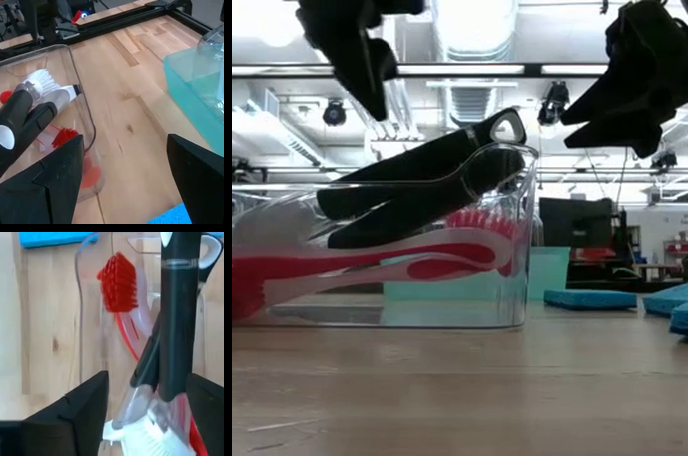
1. What's the distance from my viewpoint to the surface at (162, 392)? Measure in metres. Format: JSON
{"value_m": 0.213}
2. quick check: the surface at (170, 367) or the surface at (57, 413) closer to cam? Format: JSON
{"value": "surface at (57, 413)"}
3. What's the range from the camera to the brushes at (177, 325)? Measure in metres. Format: JSON
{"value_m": 0.184}
